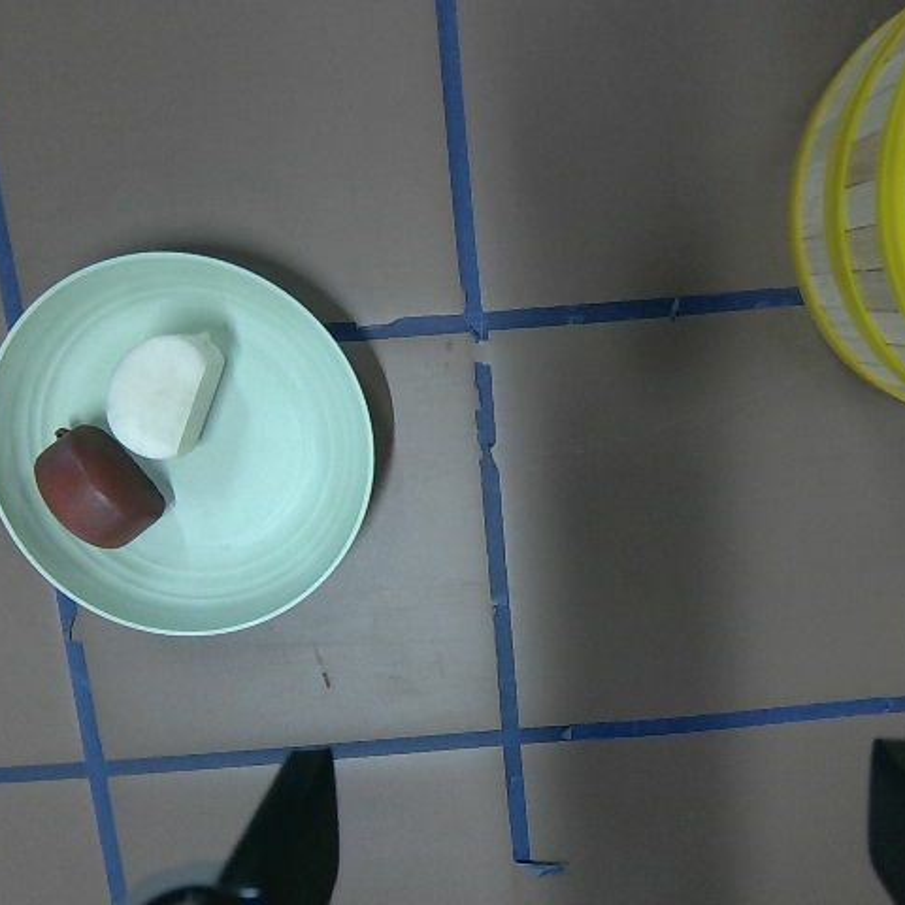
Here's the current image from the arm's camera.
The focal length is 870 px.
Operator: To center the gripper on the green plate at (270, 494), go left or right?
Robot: left
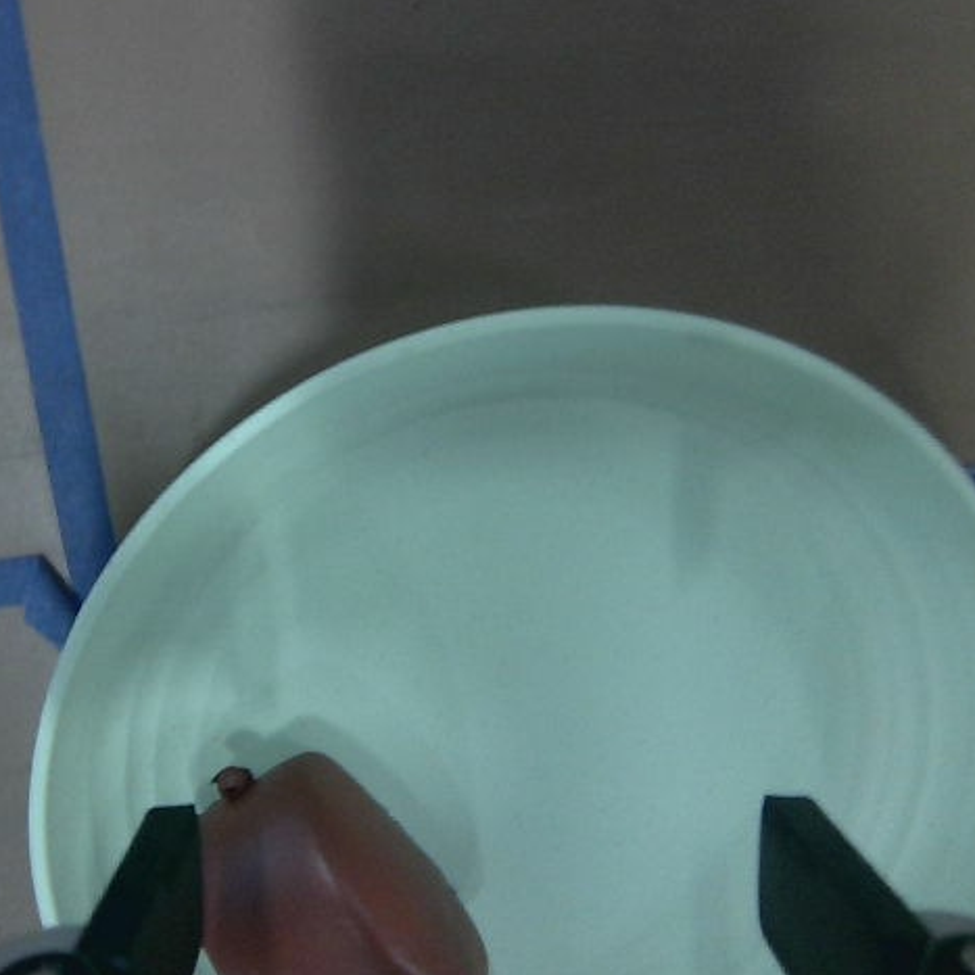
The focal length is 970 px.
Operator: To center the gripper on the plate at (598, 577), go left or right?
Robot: right
